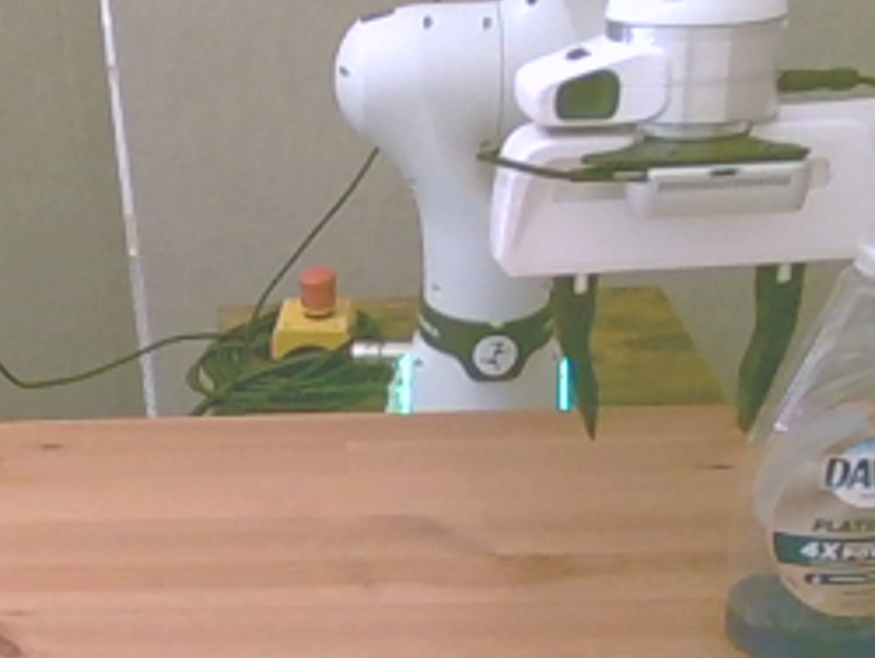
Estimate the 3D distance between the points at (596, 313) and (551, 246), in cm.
4.9
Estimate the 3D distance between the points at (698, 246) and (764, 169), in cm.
4.9
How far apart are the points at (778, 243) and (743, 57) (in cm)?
10.6
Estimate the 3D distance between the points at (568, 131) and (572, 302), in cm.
9.8
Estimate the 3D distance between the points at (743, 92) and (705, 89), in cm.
2.0
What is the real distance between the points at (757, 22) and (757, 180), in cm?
8.5
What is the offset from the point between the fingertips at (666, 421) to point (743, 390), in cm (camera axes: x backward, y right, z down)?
1.4, 3.9, -1.7
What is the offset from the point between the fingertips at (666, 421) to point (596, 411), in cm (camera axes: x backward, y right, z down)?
1.4, -4.3, -0.5
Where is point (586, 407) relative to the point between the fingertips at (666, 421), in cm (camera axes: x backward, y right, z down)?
1.4, -4.9, -0.7
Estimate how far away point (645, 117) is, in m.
0.667
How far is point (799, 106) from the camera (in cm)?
69.7
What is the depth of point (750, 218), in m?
0.709
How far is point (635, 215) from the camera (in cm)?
71.0
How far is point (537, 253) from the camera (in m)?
0.720
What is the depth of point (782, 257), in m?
0.719
